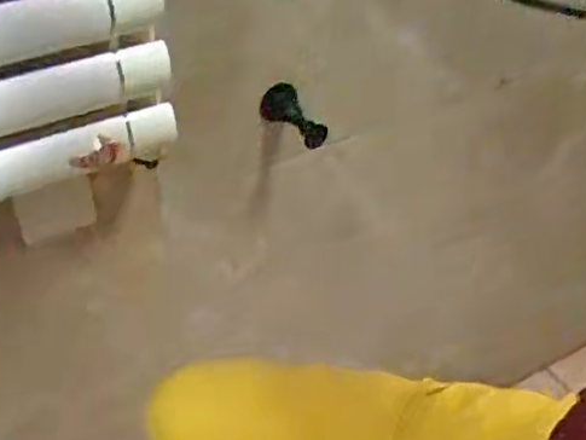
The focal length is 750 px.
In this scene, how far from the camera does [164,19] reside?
2.223ft

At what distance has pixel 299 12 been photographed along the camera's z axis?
776mm

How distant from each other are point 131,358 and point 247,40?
55.2cm

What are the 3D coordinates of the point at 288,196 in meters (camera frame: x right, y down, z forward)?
(-0.007, -0.032, 1.017)

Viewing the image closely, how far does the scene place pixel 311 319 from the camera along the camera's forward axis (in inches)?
47.97

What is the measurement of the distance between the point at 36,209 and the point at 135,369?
36.6 centimetres

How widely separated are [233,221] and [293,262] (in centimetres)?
14.1

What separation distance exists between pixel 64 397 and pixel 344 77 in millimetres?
608

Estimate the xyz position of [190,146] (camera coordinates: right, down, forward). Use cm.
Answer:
(-11.8, -8.4, 85.1)

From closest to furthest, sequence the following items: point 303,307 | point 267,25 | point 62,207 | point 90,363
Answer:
point 267,25 < point 62,207 < point 90,363 < point 303,307

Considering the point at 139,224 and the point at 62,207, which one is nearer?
the point at 62,207

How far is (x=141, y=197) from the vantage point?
90.1 cm

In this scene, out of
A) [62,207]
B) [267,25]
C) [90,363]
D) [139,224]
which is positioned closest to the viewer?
[267,25]

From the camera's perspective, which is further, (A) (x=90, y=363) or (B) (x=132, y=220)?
(A) (x=90, y=363)

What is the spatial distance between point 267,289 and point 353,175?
22.5 cm

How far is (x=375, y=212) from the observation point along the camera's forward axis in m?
1.113

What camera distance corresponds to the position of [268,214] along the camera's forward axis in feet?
3.398

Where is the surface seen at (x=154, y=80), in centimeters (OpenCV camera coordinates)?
(-13.0, -13.0, 69.1)

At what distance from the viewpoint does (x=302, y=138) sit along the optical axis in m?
0.929

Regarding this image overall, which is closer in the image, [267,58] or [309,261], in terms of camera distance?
[267,58]

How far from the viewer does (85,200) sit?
0.847 m

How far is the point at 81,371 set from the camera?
106.3 centimetres

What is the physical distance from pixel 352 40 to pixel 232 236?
324 millimetres
